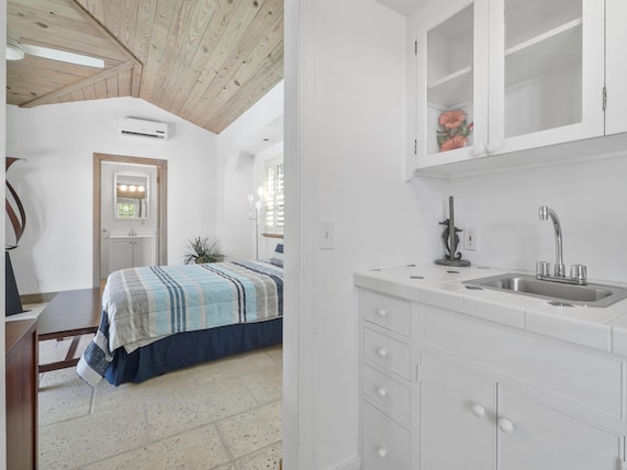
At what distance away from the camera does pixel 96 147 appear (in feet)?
16.3

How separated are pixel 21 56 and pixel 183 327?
9.01 feet

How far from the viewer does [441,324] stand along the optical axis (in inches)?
42.1

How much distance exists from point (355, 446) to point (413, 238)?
103 centimetres

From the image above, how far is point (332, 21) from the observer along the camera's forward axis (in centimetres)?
135

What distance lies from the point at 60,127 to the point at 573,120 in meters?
6.04

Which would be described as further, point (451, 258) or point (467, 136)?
point (451, 258)

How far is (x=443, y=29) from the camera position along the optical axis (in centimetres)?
143

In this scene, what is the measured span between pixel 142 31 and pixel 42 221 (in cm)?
326

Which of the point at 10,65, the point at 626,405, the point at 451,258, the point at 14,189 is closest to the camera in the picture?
the point at 626,405

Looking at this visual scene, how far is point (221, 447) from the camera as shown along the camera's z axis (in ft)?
5.61

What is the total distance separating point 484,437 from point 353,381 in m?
0.60

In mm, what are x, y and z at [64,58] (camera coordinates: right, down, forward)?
(-2340, -1661, 3031)

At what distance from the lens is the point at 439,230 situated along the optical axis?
1.77 metres

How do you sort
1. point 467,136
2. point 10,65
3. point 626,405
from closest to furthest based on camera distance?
1. point 626,405
2. point 467,136
3. point 10,65

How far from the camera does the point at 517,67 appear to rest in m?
1.23

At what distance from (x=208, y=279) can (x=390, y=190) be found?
215 cm

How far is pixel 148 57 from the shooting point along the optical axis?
3.66 m

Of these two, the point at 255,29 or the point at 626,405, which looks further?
the point at 255,29

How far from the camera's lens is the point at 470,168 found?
1.56 metres

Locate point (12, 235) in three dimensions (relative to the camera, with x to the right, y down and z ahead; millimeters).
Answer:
(-4021, 7, 4340)

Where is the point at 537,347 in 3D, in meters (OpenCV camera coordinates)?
(0.61, 0.30, 0.82)

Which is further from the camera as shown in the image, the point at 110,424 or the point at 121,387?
the point at 121,387
